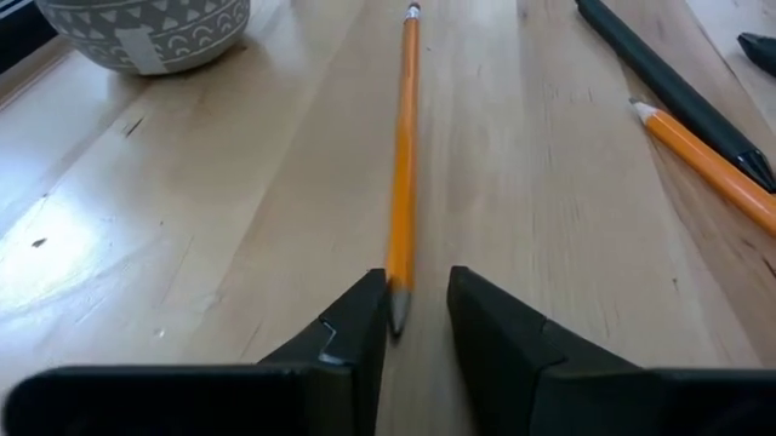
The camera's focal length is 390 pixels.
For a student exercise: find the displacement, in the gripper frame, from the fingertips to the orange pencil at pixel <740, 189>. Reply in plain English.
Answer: In gripper coordinates, the offset from the fingertips to the orange pencil at pixel <740, 189> is 8.4 cm right, 2.8 cm up and 0.5 cm forward.
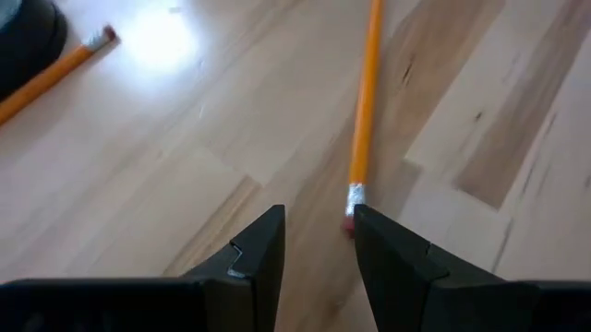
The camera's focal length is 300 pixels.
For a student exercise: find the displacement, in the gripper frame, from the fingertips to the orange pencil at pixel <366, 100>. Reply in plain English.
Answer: In gripper coordinates, the offset from the fingertips to the orange pencil at pixel <366, 100> is 2.5 cm right, 3.6 cm up and 6.1 cm forward.
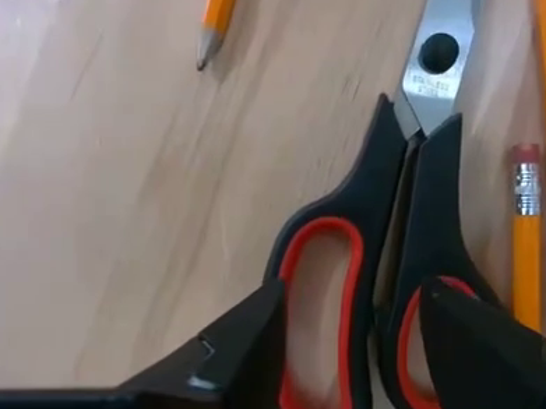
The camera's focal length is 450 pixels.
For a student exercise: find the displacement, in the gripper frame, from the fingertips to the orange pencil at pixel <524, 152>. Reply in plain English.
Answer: In gripper coordinates, the offset from the fingertips to the orange pencil at pixel <524, 152> is 4.9 cm right, 3.0 cm up and 3.4 cm forward.
